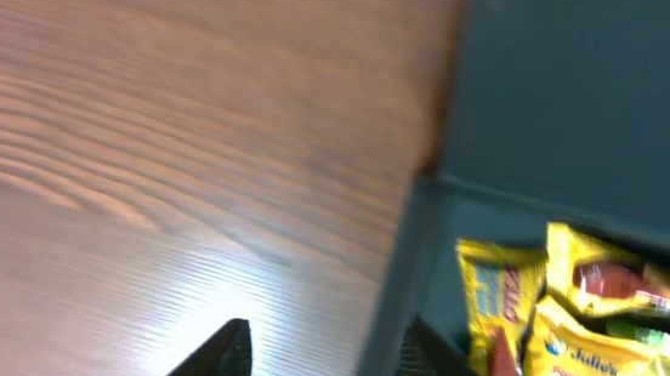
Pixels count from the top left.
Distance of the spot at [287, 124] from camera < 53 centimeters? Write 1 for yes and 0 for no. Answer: 1
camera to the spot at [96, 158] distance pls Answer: roughly 27.2 centimeters
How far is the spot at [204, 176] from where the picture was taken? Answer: roughly 26.9 centimeters
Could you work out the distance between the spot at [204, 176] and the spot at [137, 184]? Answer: roughly 4.9 centimeters
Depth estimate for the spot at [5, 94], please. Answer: roughly 27.5 centimeters
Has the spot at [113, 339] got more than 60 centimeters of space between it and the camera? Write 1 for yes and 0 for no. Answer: 0
